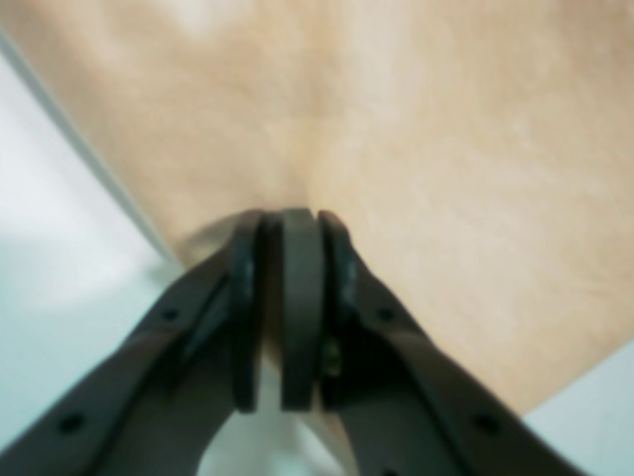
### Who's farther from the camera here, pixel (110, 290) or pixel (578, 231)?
pixel (578, 231)

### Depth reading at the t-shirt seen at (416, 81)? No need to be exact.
roughly 14 cm

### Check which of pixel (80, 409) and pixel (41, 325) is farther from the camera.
pixel (41, 325)

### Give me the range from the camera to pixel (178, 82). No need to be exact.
roughly 12 cm

